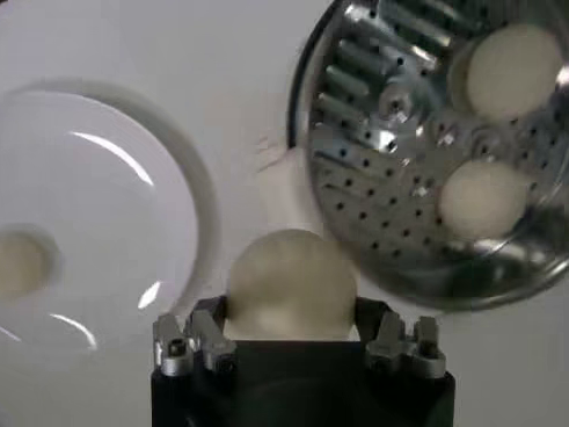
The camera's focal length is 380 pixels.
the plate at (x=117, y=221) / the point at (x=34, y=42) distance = 22cm
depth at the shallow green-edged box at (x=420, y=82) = not in this picture
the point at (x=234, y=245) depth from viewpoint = 50cm
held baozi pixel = (x=289, y=286)
